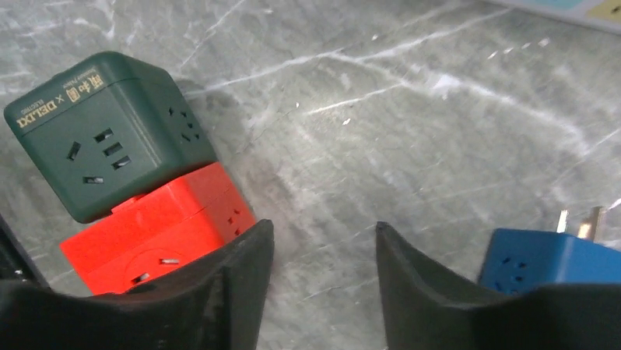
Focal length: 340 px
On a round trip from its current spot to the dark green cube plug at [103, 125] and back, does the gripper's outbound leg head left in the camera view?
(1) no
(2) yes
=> (2)
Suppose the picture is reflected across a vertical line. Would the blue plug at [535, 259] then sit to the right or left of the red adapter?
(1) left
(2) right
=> (1)
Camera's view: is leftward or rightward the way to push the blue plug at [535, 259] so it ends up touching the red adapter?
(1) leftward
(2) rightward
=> (1)
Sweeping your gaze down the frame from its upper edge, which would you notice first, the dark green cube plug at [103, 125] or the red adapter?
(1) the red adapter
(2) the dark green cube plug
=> (2)
